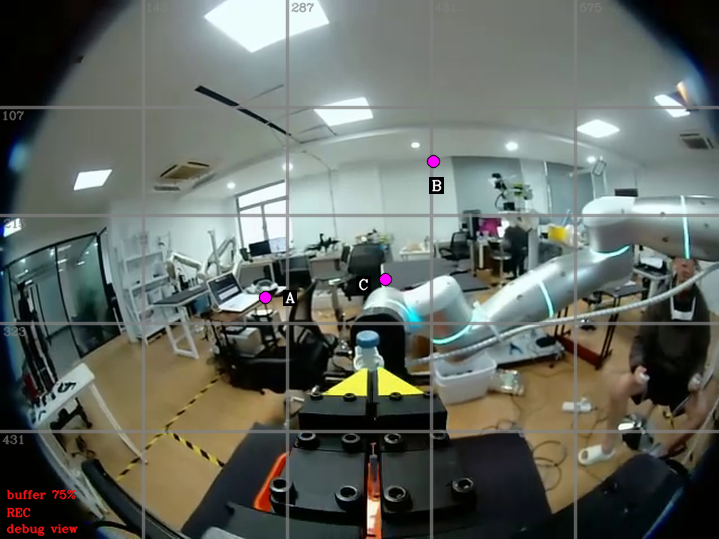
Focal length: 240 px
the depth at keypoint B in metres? Roughly 4.43 metres.
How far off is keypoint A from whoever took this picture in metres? Roughly 1.87 metres.
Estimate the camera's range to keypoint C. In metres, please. Roughly 1.94 metres.
